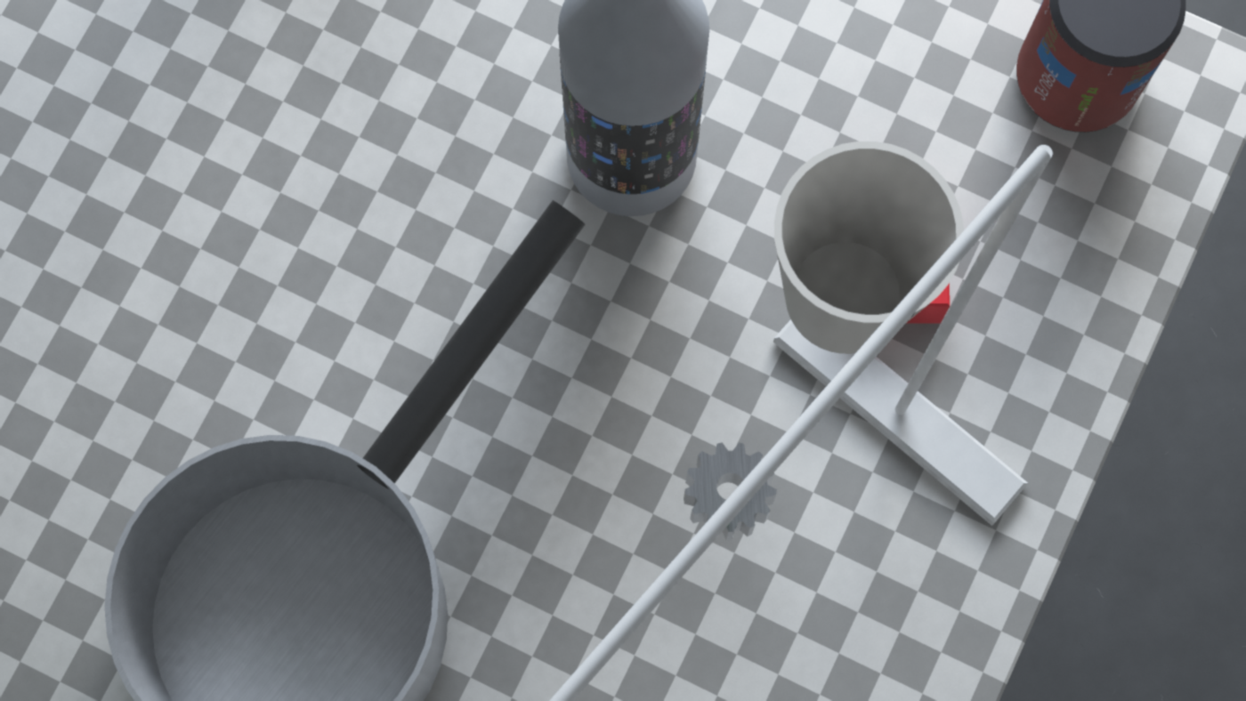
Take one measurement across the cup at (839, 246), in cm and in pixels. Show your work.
True size ≈ 7.9 cm
Edge pixels: (787, 306), (919, 157)
Apparent size = sqrt((919 - 787)^2 + (306 - 157)^2) = 199 px
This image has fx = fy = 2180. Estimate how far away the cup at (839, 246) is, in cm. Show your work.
Distance = focal length * true size / apparent size = 2180 * 7.9 / 199 = 86.5 cm
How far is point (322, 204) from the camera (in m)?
1.262
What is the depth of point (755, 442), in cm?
122.7
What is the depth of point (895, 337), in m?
1.243
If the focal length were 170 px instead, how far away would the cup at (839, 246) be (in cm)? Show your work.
Distance = focal length * true size / apparent size = 170 * 7.9 / 199 = 6.7 cm
